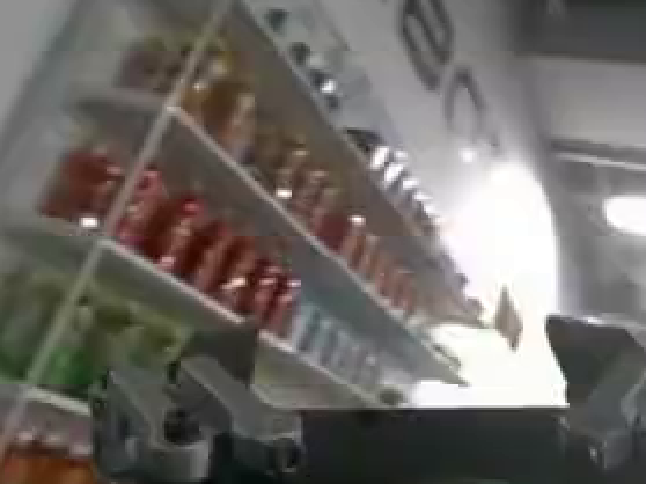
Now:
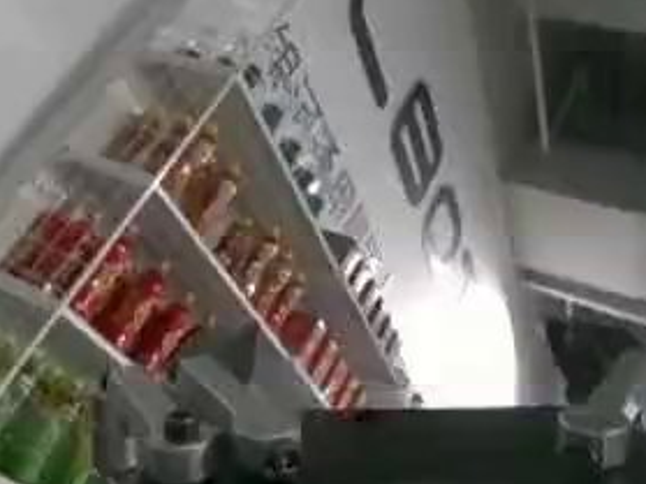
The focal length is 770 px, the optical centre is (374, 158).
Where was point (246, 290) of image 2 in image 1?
[279, 197]
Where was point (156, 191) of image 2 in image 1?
[173, 113]
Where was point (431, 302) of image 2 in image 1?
[463, 185]
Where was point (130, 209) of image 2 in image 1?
[152, 135]
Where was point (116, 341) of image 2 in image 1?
[162, 262]
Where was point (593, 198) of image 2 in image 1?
[612, 57]
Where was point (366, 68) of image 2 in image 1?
out of view
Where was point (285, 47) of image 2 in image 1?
out of view
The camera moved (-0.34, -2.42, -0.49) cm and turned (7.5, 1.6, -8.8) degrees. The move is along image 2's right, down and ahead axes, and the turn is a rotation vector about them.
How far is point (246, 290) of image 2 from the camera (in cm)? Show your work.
Match in image 1: (279, 197)
Lens distortion: small
Corrected for the turn = (279, 197) rotated by (-7.5, -1.6, 8.8) degrees = (243, 282)
Shift in y = 282 - 290 = -8 px, too small to triangulate
Depth by eye: about 220.6 cm
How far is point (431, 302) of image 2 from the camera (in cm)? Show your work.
Match in image 1: (463, 185)
Lens distortion: small
Corrected for the turn = (463, 185) rotated by (-7.5, -1.6, 8.8) degrees = (429, 298)
Shift in y = 298 - 302 = -4 px, too small to triangulate
Depth by eye: about 450.2 cm
